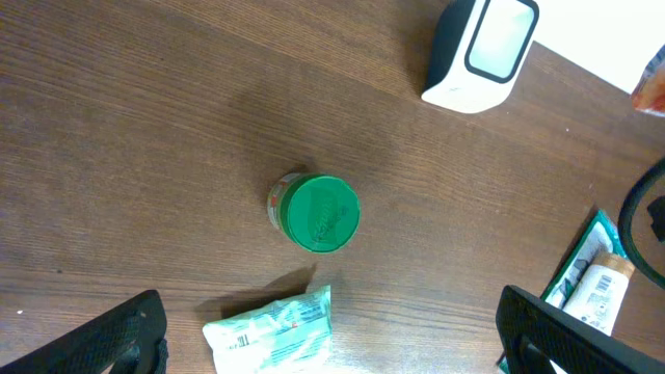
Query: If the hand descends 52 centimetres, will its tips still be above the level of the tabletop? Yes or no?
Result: no
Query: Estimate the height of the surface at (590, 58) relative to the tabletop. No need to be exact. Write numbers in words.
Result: two centimetres
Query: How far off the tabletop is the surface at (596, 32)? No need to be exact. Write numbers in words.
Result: six centimetres
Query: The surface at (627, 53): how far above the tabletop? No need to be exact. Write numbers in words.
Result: six centimetres
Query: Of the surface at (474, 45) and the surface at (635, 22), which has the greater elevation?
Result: the surface at (635, 22)
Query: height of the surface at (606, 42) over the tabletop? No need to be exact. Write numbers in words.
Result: five centimetres
